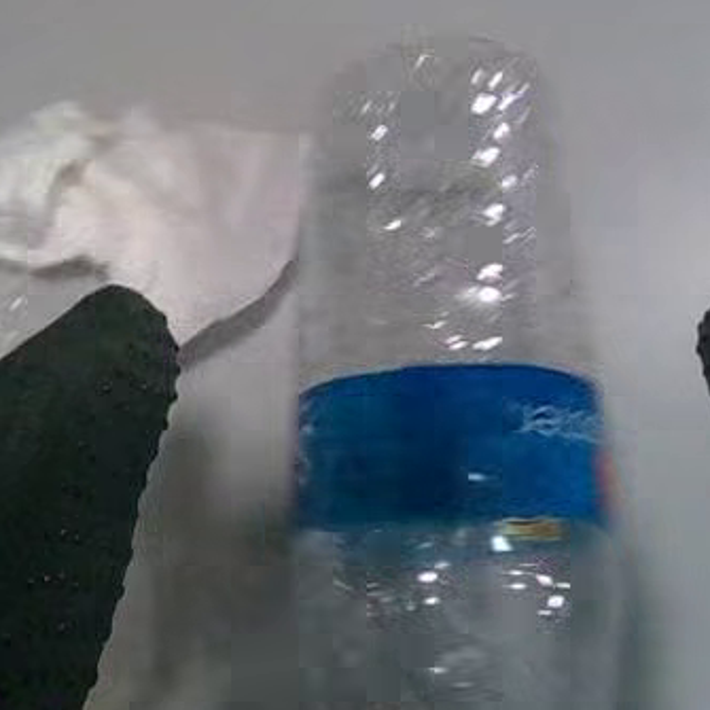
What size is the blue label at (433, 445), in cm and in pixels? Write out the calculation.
Physical size ~ 5.3 cm
Edge pixels: (300, 449), (601, 442)
Size in pixels = sqrt((601 - 300)**2 + (449 - 442)**2) = 301 px
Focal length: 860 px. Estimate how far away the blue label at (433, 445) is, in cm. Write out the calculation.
Distance from the camera = focal length * physical size / size in pixels = 860 * 5.3 / 301 = 15.1 cm
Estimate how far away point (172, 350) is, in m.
0.10
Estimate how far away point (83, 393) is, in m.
0.08
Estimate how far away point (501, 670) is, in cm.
13.1
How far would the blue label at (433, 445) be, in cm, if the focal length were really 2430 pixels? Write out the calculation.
Distance from the camera = focal length * physical size / size in pixels = 2430 * 5.3 / 301 = 42.8 cm
